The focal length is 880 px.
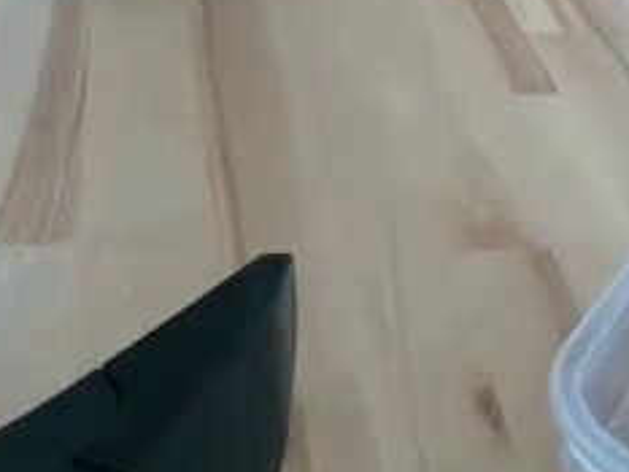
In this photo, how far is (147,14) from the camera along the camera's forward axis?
42.7cm

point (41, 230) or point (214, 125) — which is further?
point (214, 125)

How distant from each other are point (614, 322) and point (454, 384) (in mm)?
64

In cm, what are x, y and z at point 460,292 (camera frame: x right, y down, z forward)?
(5.4, 2.0, 32.3)

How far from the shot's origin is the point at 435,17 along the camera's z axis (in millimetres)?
453

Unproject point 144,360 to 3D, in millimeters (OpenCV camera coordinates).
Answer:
(-14, 10, 79)

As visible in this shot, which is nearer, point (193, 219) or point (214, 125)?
point (193, 219)

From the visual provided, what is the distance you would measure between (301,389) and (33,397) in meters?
0.080

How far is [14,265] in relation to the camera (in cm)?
31.5

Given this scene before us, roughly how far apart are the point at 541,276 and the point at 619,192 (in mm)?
68

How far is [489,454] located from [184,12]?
263 millimetres

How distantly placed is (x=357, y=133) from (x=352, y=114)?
0.042 feet

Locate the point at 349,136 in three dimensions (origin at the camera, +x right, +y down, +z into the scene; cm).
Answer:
(1.6, -4.4, 37.9)

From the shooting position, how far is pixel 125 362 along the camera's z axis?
0.078 meters

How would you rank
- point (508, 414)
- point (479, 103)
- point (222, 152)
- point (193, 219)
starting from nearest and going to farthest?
point (508, 414) < point (193, 219) < point (222, 152) < point (479, 103)

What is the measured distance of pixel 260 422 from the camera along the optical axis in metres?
0.089

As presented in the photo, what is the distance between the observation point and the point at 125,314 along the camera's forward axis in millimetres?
304

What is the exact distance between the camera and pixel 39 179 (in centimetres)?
34.3

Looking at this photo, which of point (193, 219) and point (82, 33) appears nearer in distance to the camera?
point (193, 219)

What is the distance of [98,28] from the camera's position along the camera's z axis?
16.37 inches

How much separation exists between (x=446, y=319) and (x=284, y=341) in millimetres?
225

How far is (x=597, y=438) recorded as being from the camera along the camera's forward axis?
0.742 feet

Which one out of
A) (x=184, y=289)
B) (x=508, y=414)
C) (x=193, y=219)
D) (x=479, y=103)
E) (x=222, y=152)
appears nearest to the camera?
(x=508, y=414)
